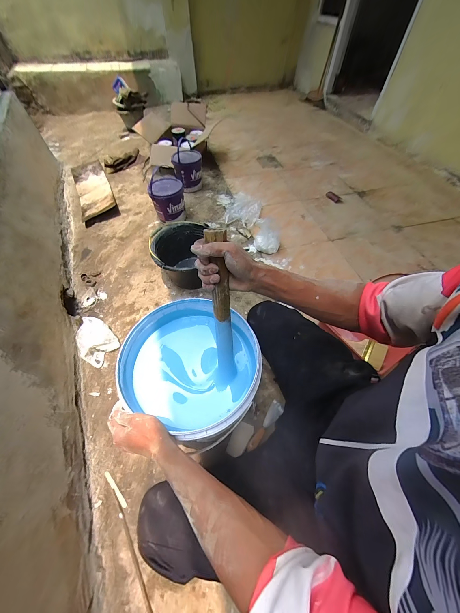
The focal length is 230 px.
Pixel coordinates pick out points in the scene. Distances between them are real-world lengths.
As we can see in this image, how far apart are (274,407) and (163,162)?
180.0 centimetres

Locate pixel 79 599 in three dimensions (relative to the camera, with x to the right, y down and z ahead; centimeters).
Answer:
(-32.6, 63.5, 50.1)

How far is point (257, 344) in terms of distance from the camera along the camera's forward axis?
1.693 feet

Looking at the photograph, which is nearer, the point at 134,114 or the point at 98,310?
the point at 98,310

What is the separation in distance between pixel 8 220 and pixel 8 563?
944mm

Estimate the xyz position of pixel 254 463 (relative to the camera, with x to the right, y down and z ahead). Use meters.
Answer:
(0.052, 0.333, 0.489)

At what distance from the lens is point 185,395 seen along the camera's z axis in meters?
0.519

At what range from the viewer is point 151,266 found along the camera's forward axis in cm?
115.2

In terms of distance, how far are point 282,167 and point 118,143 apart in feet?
4.879

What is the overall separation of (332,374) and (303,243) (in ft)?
2.853

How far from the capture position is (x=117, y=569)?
570mm

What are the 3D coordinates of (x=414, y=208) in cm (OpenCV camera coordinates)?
(114.0, -60.8, 142.8)

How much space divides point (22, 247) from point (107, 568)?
0.994 metres

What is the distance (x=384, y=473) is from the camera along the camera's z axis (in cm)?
23.9

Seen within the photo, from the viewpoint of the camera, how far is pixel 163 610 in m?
0.531

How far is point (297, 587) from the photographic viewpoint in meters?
0.211

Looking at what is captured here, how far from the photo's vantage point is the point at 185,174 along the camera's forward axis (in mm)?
1439

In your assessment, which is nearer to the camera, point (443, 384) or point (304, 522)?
point (443, 384)

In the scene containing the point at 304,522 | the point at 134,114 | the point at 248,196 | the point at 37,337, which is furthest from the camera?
the point at 134,114

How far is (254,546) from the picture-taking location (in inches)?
10.24

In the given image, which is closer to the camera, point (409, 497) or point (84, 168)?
point (409, 497)

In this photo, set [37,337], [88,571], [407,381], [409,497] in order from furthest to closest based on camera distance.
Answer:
[37,337]
[88,571]
[407,381]
[409,497]

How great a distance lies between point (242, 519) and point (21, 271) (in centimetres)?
92.6
